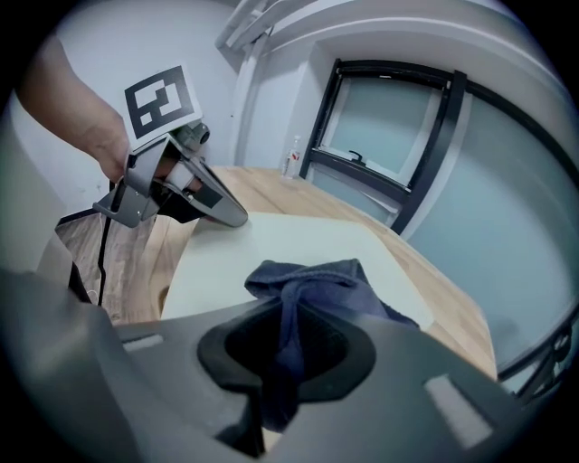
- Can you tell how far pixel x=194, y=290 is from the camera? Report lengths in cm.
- 9.6 centimetres
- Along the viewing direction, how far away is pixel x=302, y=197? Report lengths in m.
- 0.533 metres
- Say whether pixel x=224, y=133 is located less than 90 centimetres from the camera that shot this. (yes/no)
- No
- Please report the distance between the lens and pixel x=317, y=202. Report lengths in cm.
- 53.8 centimetres
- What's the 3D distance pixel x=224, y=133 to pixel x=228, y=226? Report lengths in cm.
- 191.4 centimetres
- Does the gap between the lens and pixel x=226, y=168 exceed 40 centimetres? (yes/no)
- Yes
